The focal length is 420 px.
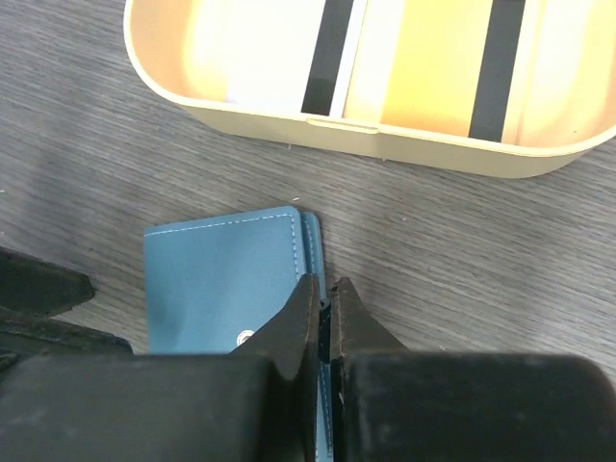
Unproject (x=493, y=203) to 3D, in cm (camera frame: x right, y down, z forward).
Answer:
(7.6, -1.1, 16.5)

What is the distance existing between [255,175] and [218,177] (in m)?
0.018

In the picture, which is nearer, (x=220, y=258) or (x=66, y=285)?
(x=220, y=258)

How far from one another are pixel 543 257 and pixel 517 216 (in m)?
0.019

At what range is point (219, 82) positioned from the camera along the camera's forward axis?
195mm

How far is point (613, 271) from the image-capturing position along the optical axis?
5.97 inches

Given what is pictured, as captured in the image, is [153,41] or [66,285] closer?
[153,41]

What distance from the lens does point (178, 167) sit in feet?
0.663

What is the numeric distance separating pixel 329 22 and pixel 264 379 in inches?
7.19

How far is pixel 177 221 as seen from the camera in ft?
0.653

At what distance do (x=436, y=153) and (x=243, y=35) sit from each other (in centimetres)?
11.0

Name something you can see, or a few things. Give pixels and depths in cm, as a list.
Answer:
- closed card holder (218, 274): 17.3 cm

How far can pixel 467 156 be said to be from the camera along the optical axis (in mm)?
140

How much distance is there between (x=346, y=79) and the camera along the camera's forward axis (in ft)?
0.591

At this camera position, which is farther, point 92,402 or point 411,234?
point 411,234

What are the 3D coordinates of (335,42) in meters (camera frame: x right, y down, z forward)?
(0.012, -0.083, 0.183)

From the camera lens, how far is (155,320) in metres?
0.180

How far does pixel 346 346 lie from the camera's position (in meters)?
0.083
